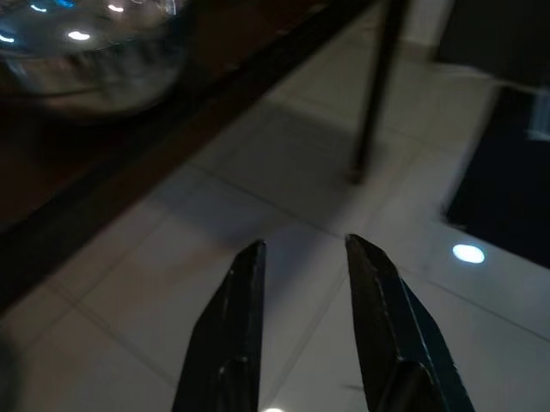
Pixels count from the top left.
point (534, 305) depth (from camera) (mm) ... 840
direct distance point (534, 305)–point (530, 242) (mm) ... 175
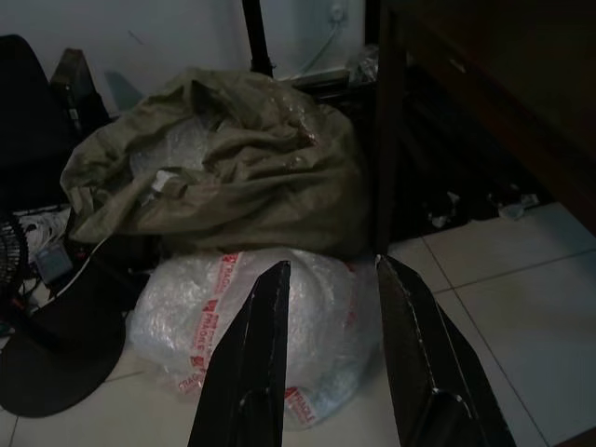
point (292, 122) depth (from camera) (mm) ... 828
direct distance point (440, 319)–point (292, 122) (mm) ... 784
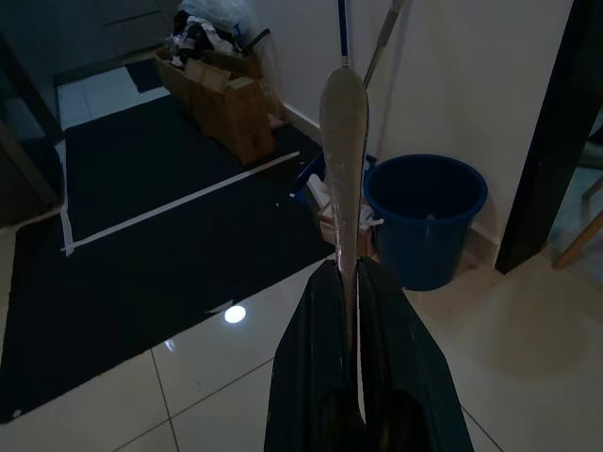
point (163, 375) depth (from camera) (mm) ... 922
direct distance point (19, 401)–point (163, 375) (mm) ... 351
